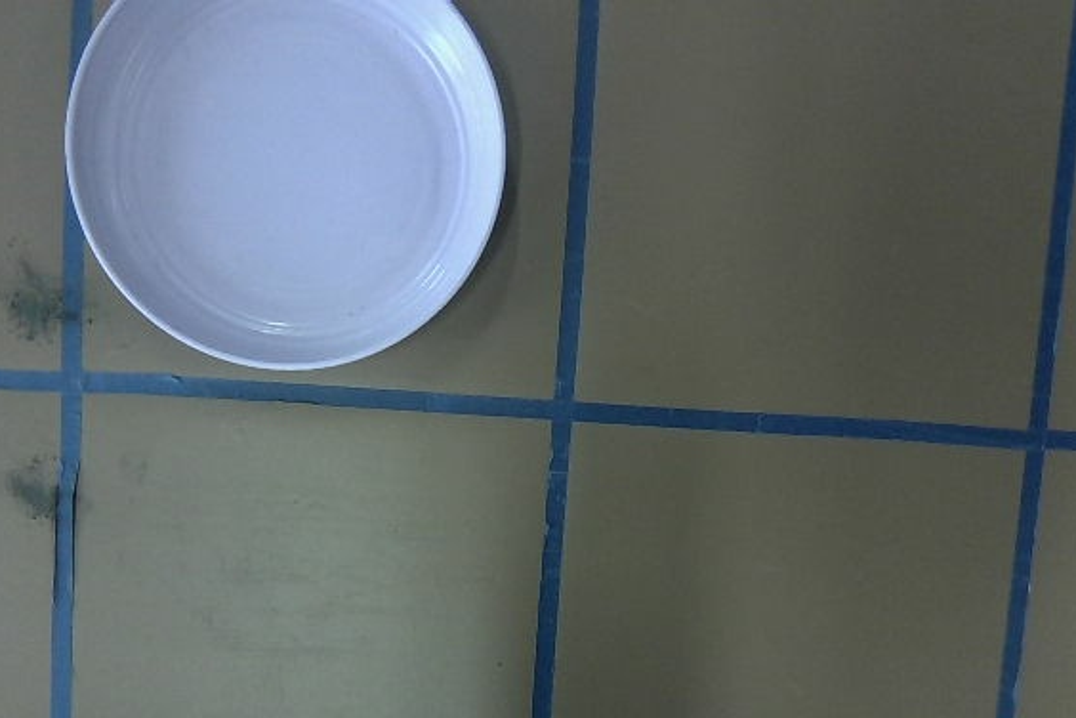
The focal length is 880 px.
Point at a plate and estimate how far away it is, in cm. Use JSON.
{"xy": [285, 163], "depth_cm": 42.0}
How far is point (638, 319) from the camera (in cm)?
43.3
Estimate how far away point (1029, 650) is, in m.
0.451
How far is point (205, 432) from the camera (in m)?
0.432
